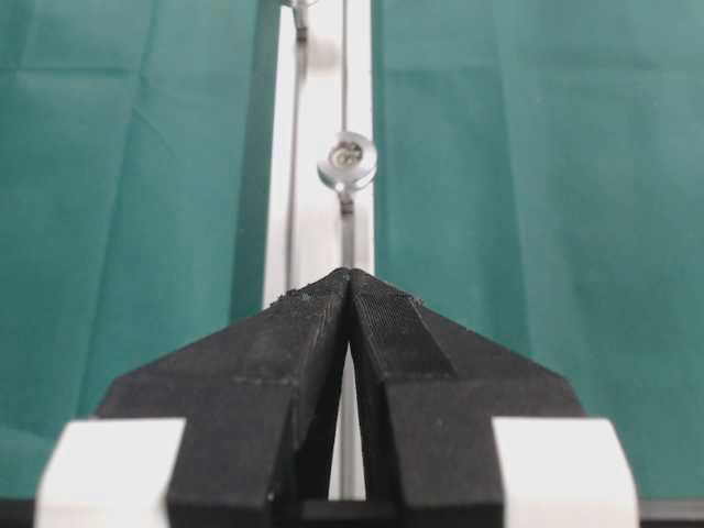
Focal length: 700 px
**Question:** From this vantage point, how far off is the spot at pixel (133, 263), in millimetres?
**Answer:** 417 millimetres

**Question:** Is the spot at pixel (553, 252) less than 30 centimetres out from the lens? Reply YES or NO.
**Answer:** NO

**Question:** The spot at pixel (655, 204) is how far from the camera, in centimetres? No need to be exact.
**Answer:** 44 centimetres

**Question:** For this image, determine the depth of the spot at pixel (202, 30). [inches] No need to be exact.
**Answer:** 20 inches

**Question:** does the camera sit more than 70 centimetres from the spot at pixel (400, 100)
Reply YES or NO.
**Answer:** NO

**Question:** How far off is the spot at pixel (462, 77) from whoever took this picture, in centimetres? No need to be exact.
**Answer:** 49 centimetres

